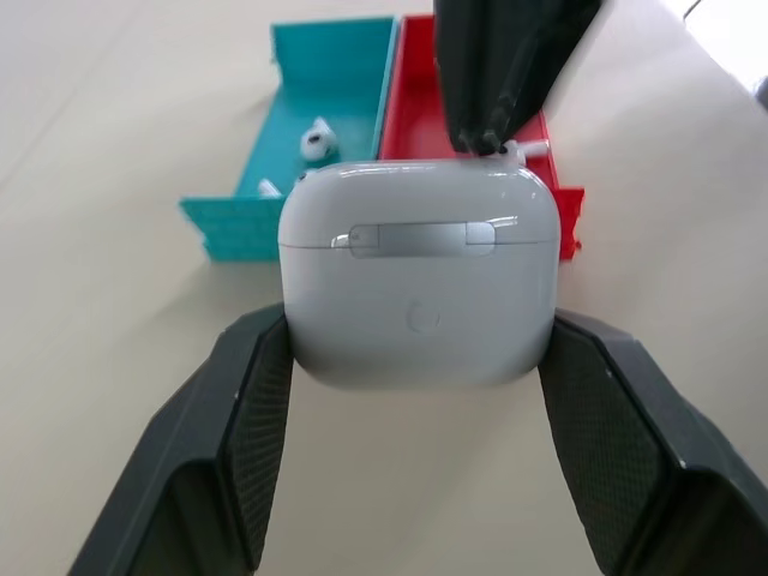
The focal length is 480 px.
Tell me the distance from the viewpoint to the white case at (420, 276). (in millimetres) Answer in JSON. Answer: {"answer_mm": 85}
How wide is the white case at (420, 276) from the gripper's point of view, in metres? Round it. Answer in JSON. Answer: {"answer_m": 0.05}
